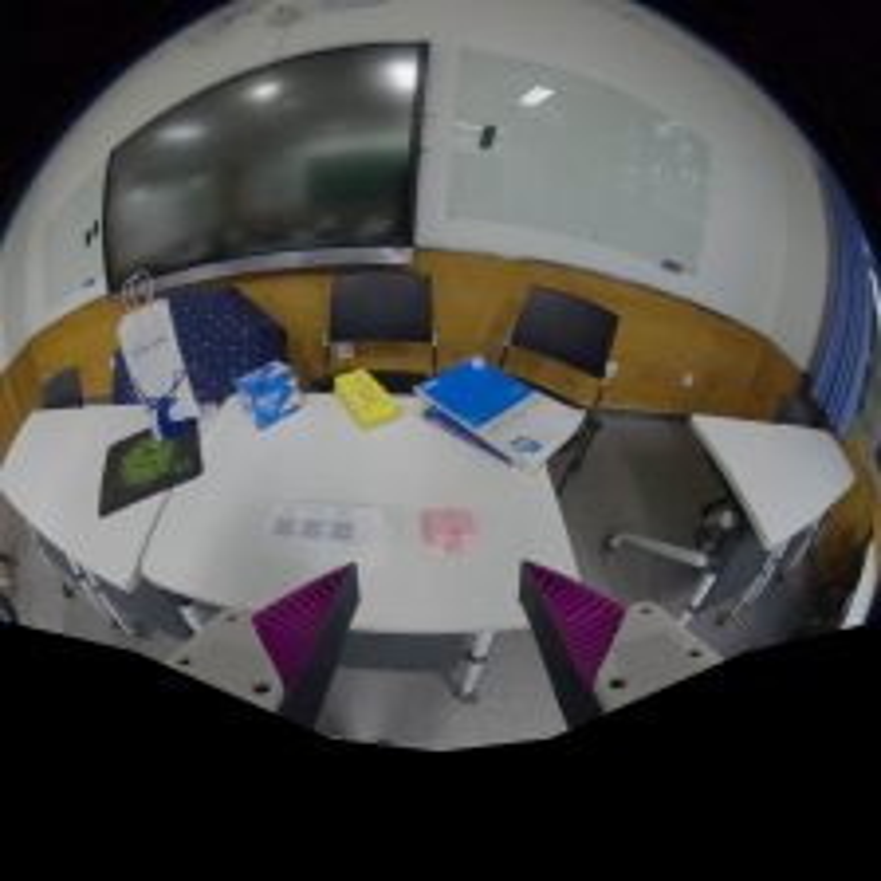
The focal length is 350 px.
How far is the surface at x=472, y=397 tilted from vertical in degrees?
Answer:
86°
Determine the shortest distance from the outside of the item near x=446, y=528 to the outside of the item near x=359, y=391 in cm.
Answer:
23.3cm
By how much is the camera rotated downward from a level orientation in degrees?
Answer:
42°
